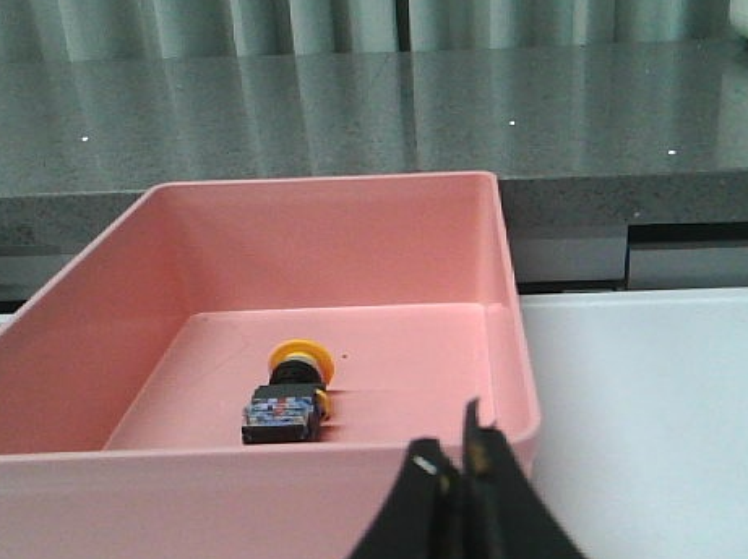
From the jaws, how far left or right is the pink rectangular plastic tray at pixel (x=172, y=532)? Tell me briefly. Should be 10.3 centimetres left.
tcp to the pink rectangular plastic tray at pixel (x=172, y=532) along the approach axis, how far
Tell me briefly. 14.2 centimetres in the pointing direction.
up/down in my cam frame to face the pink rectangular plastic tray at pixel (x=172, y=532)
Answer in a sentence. I'd say down.
